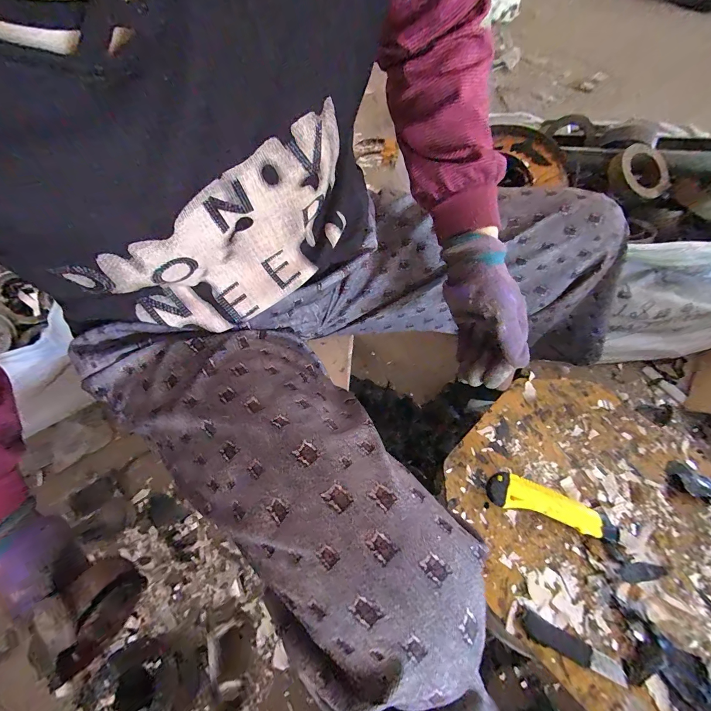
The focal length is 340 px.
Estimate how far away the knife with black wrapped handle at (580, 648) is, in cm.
34.9
